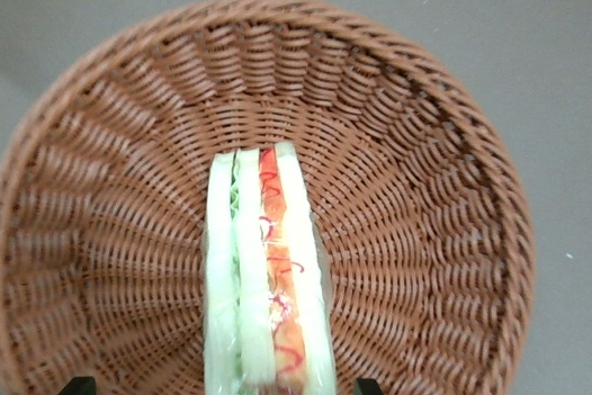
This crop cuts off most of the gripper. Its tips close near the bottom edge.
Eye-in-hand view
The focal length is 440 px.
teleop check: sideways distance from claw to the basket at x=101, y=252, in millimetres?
My estimate is 85 mm to the left.
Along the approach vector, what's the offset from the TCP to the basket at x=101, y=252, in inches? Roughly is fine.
4 in or so.
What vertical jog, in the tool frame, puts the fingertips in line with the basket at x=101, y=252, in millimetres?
It's 30 mm up.
